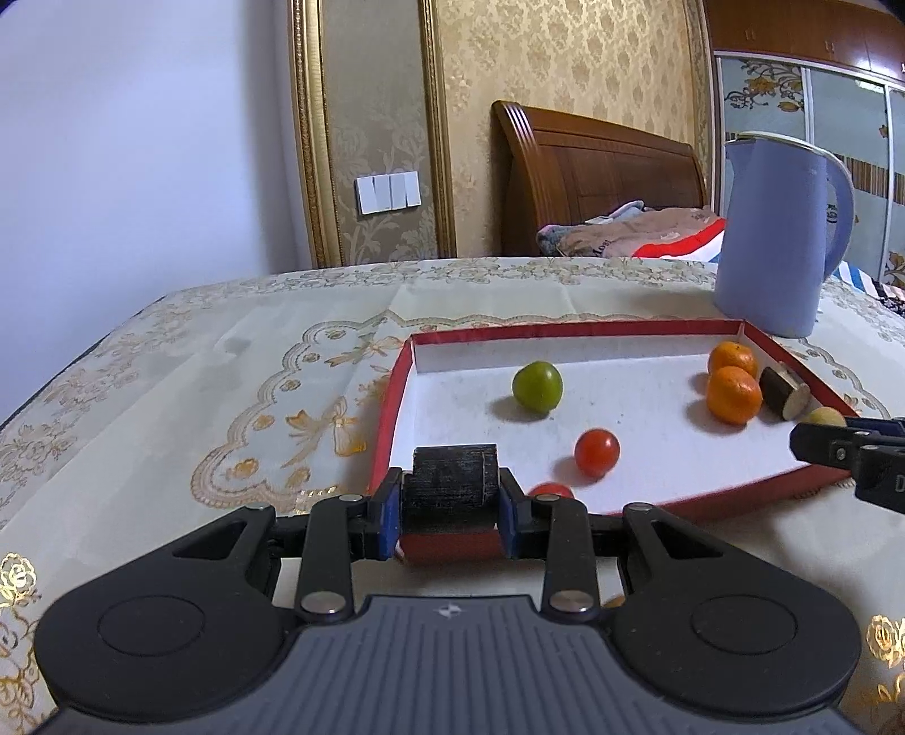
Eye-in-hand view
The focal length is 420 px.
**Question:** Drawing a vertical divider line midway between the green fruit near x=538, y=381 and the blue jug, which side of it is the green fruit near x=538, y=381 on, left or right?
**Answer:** left

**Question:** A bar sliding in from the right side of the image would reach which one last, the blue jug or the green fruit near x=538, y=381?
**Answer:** the green fruit

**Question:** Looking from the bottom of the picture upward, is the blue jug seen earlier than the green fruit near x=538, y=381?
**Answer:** no

